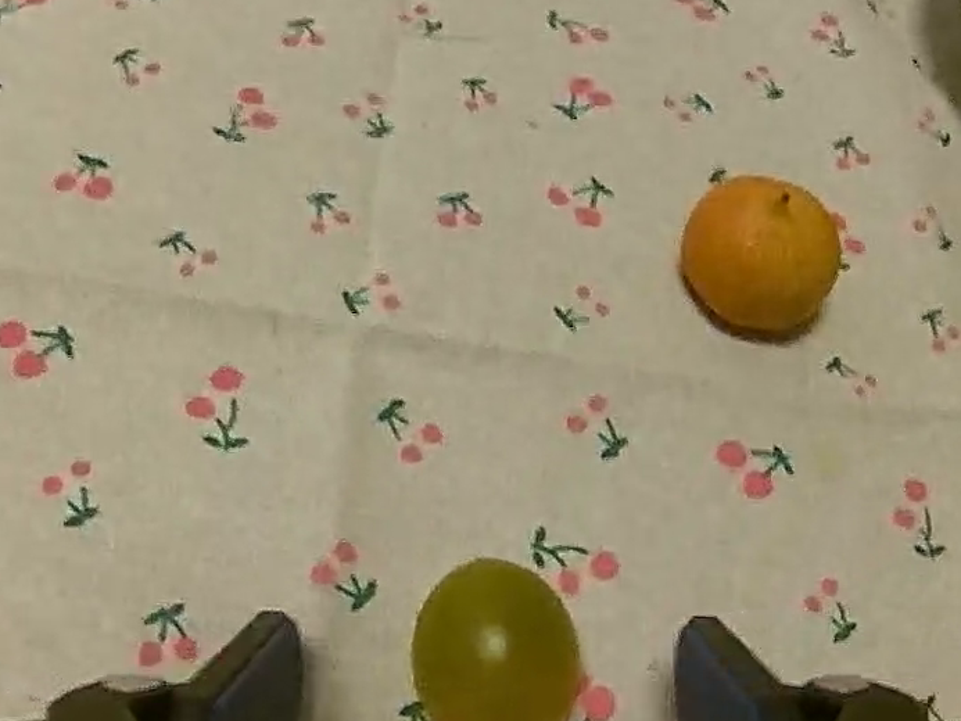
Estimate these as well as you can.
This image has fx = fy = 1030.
> A person stands in front of the camera, facing it. Which of their hands, right or left, is farther from the small orange at (760, 254)?
Right
> To move the small orange at (760, 254) toward the middle of the image, do I slide it left or right?
Left
> Suppose you list the objects from nearest to farthest relative to the camera. Is the small orange at (760, 254) listed earlier than the green grape-like fruit at (494, 673)?
No
> If this photo were turned upside down, which would then appear lower in it: the small orange at (760, 254) or the green grape-like fruit at (494, 673)?
The small orange
> When rendering a z-buffer whose values increase with distance from the camera, which has the larger value, the small orange at (760, 254) or the green grape-like fruit at (494, 673)?
The small orange
